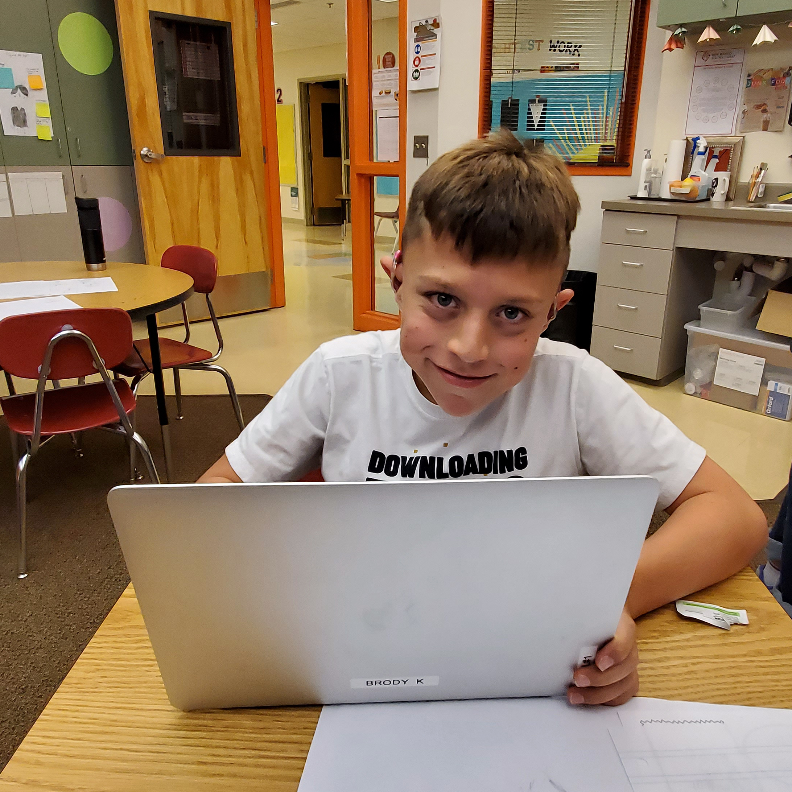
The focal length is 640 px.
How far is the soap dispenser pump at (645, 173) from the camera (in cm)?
331.2
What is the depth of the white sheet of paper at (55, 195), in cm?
389.5
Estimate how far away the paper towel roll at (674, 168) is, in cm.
317.2
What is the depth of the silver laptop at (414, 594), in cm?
43.1
